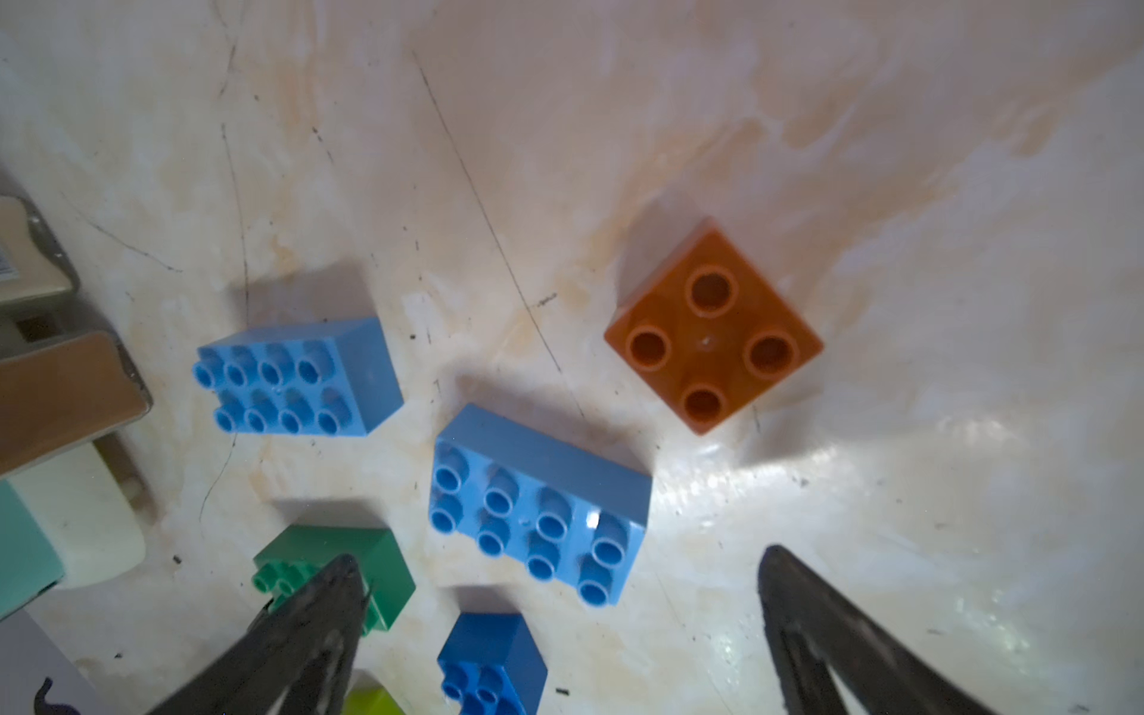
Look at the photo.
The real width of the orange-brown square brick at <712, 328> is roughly 3.1 cm.
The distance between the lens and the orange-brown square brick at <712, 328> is 8.2 cm.
